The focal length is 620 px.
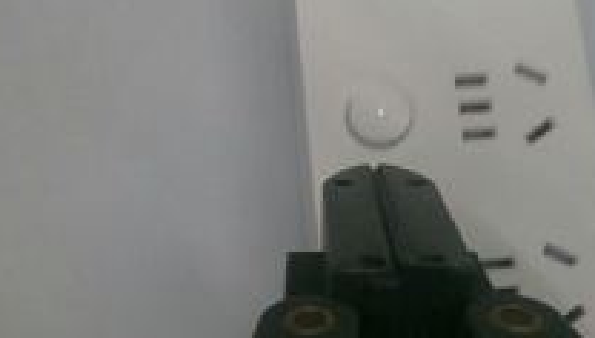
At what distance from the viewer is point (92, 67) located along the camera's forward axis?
0.174 m

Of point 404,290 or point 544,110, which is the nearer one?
point 404,290

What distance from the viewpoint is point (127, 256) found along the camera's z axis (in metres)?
0.164

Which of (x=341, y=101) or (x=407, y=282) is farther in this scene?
(x=341, y=101)

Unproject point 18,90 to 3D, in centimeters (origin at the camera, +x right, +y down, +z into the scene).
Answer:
(-7.7, -2.2, 17.2)

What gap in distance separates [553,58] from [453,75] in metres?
0.024

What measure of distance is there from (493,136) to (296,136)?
56 millimetres

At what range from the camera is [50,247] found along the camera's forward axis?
16.4 centimetres

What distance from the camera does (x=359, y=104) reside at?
139mm

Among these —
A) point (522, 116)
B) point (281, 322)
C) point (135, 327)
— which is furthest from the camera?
point (135, 327)

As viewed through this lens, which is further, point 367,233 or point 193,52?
point 193,52

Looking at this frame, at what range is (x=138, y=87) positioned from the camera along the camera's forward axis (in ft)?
0.569

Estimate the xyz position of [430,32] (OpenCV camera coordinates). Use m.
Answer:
(0.031, -0.031, 0.143)

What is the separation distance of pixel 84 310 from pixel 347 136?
0.083 m

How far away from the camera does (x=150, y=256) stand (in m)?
0.165

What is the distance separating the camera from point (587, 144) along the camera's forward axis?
0.139 metres

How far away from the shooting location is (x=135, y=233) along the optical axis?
0.543ft

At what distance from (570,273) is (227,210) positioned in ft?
0.282

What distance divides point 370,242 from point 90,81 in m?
0.116

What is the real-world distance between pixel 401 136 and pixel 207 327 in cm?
7.1

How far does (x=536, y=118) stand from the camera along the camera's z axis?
0.140 metres

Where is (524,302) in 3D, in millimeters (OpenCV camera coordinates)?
(27, 16, 73)

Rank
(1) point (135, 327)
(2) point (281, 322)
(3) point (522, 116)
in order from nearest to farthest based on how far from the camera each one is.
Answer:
(2) point (281, 322)
(3) point (522, 116)
(1) point (135, 327)
